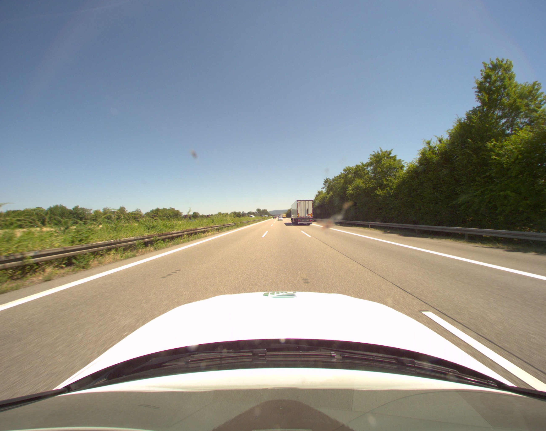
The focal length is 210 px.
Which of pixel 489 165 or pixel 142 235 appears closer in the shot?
pixel 142 235

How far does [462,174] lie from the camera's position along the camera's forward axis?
13289 millimetres

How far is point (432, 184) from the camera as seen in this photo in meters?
15.8

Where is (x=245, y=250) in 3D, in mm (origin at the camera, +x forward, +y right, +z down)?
(9172, -1205, 1546)

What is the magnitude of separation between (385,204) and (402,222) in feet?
13.5

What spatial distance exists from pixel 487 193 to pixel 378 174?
1487cm

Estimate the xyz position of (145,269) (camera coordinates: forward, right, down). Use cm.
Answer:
(622, -381, 159)

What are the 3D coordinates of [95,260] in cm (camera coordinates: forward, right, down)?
(692, -587, 147)

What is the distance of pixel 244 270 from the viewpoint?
600 centimetres

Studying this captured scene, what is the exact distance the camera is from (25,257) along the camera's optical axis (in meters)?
5.29

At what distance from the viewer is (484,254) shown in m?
7.28

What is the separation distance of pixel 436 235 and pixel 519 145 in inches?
275

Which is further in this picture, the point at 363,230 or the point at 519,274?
the point at 363,230

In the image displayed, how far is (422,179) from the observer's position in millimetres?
17140

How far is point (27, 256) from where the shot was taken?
526 cm

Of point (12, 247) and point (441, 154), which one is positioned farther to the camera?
point (441, 154)

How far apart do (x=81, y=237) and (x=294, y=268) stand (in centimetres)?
713

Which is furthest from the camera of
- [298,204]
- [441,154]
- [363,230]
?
[298,204]

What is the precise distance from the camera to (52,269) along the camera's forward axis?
6017 mm

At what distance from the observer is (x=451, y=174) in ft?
46.7

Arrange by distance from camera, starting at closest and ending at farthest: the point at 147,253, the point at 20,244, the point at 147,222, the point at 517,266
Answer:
1. the point at 20,244
2. the point at 517,266
3. the point at 147,253
4. the point at 147,222

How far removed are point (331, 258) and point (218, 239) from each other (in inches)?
352

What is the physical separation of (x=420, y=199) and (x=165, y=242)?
64.6 feet
